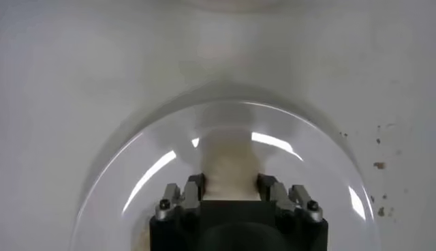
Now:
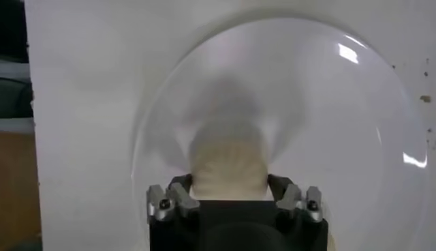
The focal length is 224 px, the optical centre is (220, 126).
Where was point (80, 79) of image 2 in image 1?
[22, 161]
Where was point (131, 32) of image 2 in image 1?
[76, 112]
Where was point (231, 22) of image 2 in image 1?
[178, 99]
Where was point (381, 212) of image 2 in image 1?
out of view
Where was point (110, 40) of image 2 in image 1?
[55, 121]
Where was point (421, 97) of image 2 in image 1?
[374, 164]
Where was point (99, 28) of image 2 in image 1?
[43, 110]
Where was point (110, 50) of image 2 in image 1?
[54, 130]
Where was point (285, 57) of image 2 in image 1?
[231, 135]
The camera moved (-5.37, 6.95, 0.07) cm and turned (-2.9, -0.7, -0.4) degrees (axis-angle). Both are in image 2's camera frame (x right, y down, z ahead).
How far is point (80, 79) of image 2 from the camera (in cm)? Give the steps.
Match in image 1: (22, 161)
Lens distortion: small
Without the rotation = (22, 161) rotated by (2.9, 0.7, 0.4) degrees = (28, 148)
Parallax in y = 148 - 79 = 69 px
Pixels from centre = 148 - 126 = 22 px
Depth = (focal length × move down - pixels from centre × move ahead) / parallax = (224 × 6.95 - 22 × 0.07) / 69 = (1556.8 - 1.54) / 69 = 1555.26 / 69 = 22.5 cm
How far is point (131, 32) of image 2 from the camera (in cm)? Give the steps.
Match in image 1: (76, 112)
Lens distortion: small
Without the rotation = (76, 112) rotated by (2.9, 0.7, 0.4) degrees = (79, 100)
Parallax in y = 100 - 32 = 68 px
Pixels from centre = 100 - 126 = -26 px
Depth = (focal length × move down - pixels from centre × move ahead) / parallax = (224 × 6.95 - (-26) × 0.07) / 68 = (1556.8 - (-1.82)) / 68 = 1558.62 / 68 = 22.9 cm
